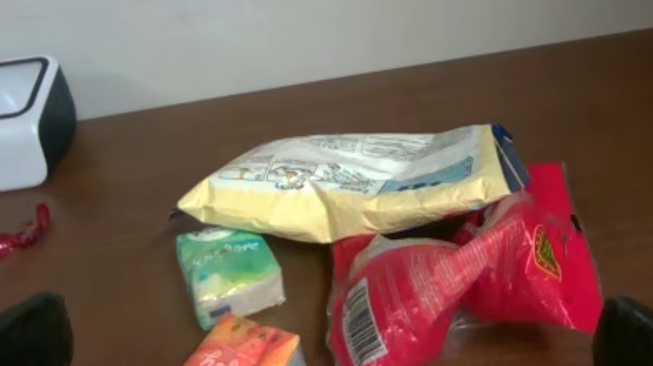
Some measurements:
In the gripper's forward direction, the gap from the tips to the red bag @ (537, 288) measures 127 millimeters.
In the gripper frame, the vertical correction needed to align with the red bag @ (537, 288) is 105 millimeters down.
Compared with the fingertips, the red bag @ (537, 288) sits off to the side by 96 millimeters to the right.
